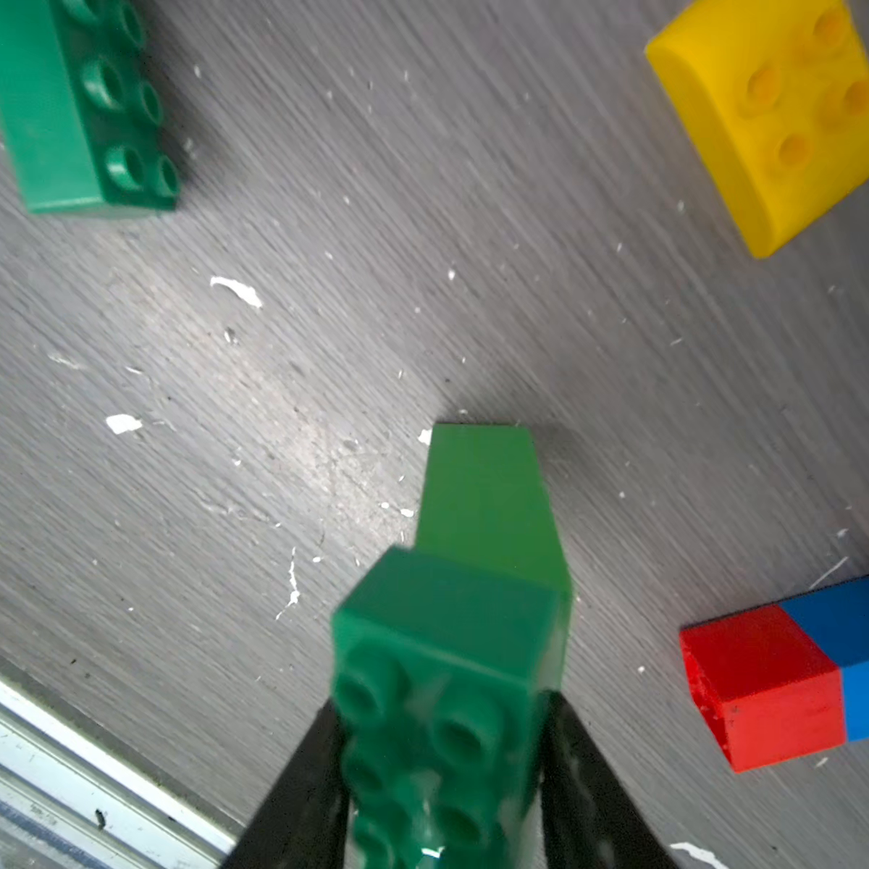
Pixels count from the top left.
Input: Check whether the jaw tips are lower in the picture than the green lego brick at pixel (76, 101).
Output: Yes
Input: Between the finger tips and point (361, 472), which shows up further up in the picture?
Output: Point (361, 472)
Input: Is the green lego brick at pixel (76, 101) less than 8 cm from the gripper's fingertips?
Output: No
